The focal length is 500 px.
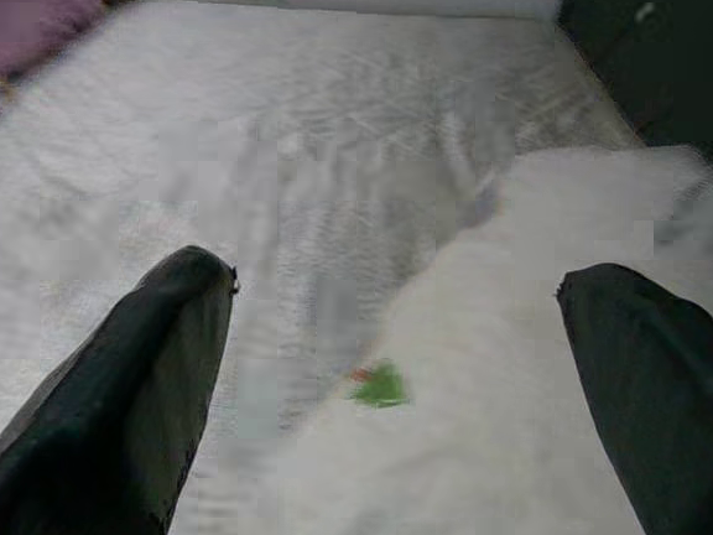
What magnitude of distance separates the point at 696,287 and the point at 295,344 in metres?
0.362

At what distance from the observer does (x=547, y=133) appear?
34.23 inches

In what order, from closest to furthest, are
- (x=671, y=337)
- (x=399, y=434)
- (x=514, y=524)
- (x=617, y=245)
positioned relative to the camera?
(x=671, y=337), (x=514, y=524), (x=399, y=434), (x=617, y=245)

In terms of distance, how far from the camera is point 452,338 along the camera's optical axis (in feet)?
1.196

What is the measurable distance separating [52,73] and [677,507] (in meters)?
1.167

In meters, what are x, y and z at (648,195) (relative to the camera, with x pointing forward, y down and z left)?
(0.473, -0.068, -0.273)

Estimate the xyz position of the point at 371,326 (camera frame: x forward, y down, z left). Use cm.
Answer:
(55.8, 6.5, -1.6)

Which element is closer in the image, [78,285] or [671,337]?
[671,337]

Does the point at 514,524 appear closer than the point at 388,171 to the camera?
Yes

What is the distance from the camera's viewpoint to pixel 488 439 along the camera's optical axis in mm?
304

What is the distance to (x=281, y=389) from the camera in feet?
1.631

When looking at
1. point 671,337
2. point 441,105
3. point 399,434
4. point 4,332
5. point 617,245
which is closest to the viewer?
point 671,337

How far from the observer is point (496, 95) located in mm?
955

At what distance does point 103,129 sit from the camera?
83.1cm

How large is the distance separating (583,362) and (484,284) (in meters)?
0.307

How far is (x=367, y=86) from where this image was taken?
96.8cm

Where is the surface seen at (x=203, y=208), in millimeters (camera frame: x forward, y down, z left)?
(691, -80, 210)

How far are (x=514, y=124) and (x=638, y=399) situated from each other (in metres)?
0.883

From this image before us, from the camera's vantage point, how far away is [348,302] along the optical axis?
22.83 inches

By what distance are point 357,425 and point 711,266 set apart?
31.0cm

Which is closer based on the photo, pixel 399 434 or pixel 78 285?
pixel 399 434

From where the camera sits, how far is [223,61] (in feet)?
3.360
